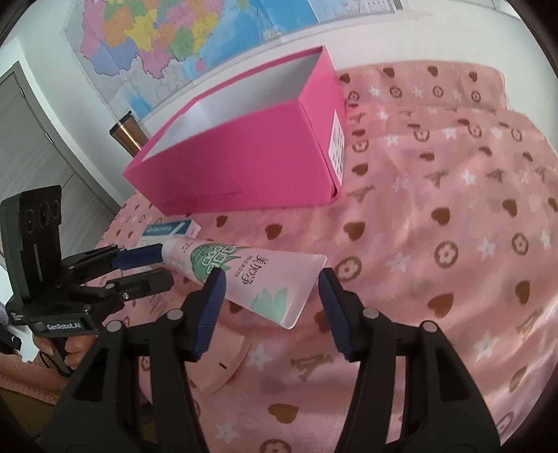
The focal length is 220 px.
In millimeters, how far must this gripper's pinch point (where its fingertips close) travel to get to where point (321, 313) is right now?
44

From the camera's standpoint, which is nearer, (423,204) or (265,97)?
(423,204)

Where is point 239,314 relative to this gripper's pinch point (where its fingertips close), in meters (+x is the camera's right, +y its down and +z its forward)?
(-0.027, 0.041, 0.032)

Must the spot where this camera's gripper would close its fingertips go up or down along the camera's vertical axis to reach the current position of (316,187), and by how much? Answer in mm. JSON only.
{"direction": "up", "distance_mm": 64}

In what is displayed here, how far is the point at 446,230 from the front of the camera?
0.401ft

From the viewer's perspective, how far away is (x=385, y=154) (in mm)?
199

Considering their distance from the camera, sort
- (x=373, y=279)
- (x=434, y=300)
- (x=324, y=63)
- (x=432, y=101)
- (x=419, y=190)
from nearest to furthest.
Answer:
(x=434, y=300) < (x=373, y=279) < (x=419, y=190) < (x=324, y=63) < (x=432, y=101)

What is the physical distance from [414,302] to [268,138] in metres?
0.15

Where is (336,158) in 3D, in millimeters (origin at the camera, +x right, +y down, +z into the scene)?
(60, -56, 187)

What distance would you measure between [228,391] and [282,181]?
0.18 m

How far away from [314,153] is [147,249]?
6.81 inches

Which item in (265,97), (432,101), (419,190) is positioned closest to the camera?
(419,190)

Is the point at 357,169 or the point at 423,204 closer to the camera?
the point at 423,204

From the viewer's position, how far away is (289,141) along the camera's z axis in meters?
0.15

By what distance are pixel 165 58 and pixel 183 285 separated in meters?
0.51

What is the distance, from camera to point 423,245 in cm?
12.7

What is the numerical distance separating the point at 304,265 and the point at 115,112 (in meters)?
0.87

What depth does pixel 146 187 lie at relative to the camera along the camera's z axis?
275mm

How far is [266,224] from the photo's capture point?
8.49 inches

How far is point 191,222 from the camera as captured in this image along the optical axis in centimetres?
25.0

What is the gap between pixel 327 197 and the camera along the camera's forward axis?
19.0 centimetres

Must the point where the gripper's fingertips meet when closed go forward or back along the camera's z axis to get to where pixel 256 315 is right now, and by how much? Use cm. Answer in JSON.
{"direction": "forward", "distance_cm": 2.6}

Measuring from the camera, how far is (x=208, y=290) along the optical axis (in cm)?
9.2

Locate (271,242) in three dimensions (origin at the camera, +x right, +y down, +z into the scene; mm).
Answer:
(1, 22, 198)

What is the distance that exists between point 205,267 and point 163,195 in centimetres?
18.5

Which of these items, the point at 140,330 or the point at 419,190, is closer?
the point at 140,330

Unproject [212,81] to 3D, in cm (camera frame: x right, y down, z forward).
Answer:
(-13.1, -31.1, 40.0)
